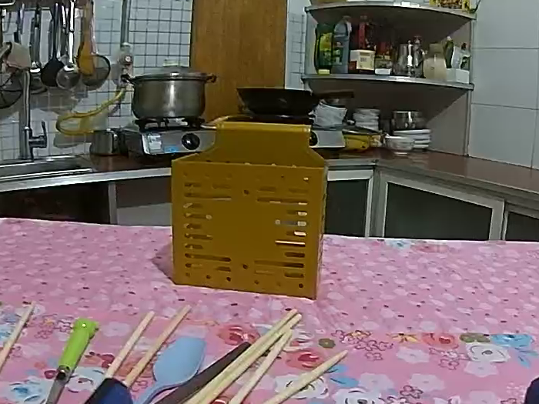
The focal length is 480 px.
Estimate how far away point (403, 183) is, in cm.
156.6
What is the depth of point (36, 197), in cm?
112.4
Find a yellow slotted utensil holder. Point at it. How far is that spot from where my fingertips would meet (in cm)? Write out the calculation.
Where the fingertips would meet: at (329, 370), depth ~ 12.9 cm
Yellow slotted utensil holder: at (248, 216), depth ~ 45.7 cm
Ahead = object depth - fingertip depth = 45.7 - 12.9 = 32.8 cm
Right of the fingertips ~ -7.6 cm
Down from the fingertips ~ -5.9 cm
Total distance = sqrt(ahead**2 + right**2 + down**2) = sqrt(32.8**2 + (-7.6)**2 + (-5.9)**2) = 34.2 cm
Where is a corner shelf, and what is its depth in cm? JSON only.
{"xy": [386, 43], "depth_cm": 198.4}
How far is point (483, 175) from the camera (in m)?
1.406
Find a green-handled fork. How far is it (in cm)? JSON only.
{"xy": [67, 362], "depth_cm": 30.3}
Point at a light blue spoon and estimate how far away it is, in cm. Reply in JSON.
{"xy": [171, 362], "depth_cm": 32.3}
